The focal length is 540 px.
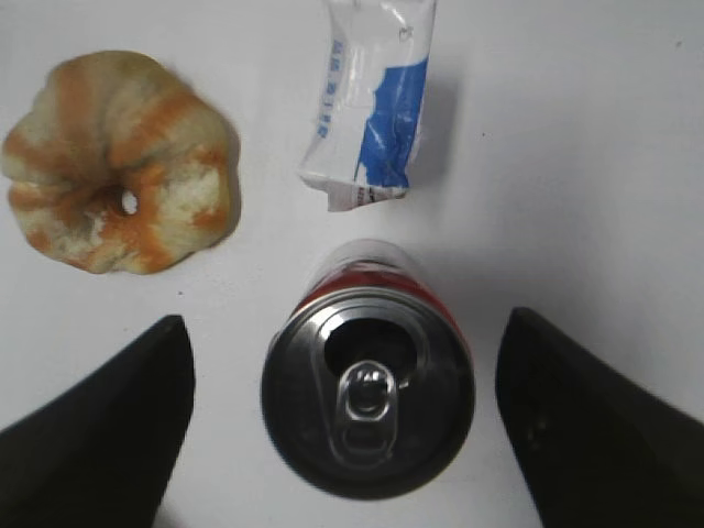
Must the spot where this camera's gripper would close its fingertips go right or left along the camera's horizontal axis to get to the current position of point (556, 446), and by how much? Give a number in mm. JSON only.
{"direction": "right", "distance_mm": 37}

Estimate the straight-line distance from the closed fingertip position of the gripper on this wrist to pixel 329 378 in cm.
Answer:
0.9

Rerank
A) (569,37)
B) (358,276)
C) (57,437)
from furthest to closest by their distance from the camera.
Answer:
(569,37) → (358,276) → (57,437)

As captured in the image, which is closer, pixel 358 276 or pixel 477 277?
pixel 358 276

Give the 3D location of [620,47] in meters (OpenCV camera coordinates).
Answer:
(0.128, -0.095, 0.262)

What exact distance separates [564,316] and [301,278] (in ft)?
0.442

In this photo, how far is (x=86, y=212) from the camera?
0.263 meters

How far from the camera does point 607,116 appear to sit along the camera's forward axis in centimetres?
26.5

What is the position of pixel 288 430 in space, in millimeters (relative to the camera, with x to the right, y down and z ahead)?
(-15, 44, 128)

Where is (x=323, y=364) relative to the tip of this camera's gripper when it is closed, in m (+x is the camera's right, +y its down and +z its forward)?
(-0.006, 0.003, 0.006)

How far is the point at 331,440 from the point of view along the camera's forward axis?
12.7 cm

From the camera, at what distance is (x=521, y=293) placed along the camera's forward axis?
10.78 inches

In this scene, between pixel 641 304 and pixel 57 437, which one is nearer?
pixel 57 437

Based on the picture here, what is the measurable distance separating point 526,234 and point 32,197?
23.5cm

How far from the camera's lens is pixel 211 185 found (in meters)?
0.254

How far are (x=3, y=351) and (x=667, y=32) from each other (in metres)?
0.374

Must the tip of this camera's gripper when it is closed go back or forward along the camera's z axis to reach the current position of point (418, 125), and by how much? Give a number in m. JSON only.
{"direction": "forward", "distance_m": 0.056}

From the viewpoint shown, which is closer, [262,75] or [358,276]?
[358,276]

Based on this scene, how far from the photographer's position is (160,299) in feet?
0.931

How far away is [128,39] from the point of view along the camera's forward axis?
274 mm

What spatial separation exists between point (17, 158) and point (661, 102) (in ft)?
0.986

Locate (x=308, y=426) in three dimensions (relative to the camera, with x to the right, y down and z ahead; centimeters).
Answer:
(-1.1, 4.3, 12.7)

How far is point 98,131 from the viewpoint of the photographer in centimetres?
23.5

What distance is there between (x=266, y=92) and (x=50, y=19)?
11.7 cm

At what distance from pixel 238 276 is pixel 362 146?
13.3 centimetres

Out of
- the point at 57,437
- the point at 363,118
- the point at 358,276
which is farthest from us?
the point at 363,118

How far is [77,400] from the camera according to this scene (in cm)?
8.3
